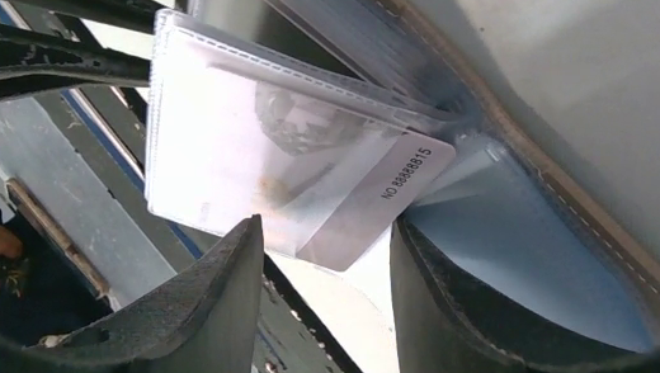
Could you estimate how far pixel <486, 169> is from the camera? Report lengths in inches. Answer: Roughly 5 in from the viewpoint.
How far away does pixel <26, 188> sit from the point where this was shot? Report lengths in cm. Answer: Around 59 cm.
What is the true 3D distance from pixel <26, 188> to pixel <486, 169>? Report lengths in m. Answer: My estimate is 0.60 m.
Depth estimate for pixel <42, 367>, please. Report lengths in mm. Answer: About 40 mm.
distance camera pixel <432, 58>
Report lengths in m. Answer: That's 0.11 m.
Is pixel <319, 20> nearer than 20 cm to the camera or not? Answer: Yes.
